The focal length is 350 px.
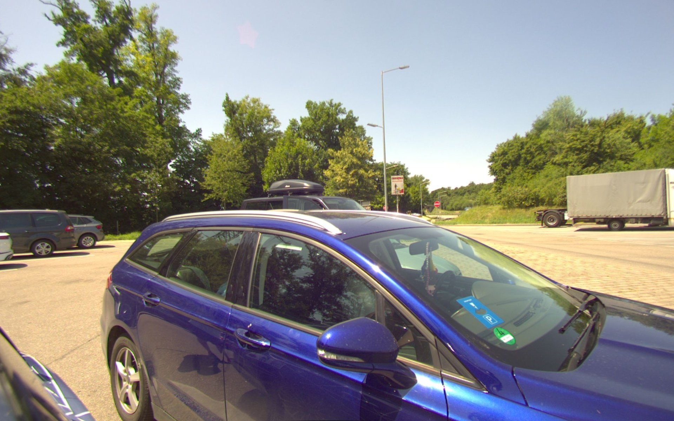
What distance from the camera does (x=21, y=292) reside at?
22.6 feet

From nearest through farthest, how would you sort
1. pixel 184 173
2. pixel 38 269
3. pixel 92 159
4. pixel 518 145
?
pixel 38 269
pixel 92 159
pixel 184 173
pixel 518 145

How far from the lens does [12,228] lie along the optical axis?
39.9ft

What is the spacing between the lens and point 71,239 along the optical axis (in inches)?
525

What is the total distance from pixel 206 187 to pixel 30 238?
26.1 m

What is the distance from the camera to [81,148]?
24229mm

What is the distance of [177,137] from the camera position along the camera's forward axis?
36801 mm

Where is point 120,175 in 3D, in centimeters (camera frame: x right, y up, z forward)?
(-1506, 234, 2497)

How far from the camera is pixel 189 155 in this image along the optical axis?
3921 cm

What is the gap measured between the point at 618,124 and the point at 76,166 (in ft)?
175

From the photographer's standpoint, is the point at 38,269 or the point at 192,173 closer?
the point at 38,269

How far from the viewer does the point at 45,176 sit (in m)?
23.6

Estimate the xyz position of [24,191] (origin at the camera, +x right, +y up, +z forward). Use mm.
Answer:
(-18682, 1030, 21255)

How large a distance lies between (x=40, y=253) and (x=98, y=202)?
16.4 meters

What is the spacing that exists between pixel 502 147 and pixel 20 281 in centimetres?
5001

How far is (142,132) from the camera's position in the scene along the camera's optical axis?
105 feet

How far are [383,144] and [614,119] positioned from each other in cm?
3171

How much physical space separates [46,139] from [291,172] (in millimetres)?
19342

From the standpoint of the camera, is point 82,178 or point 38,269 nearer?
point 38,269

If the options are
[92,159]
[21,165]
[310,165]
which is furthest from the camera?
[310,165]

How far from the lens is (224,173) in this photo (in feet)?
106

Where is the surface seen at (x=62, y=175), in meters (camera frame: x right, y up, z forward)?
(-19.03, 2.29, 24.76)
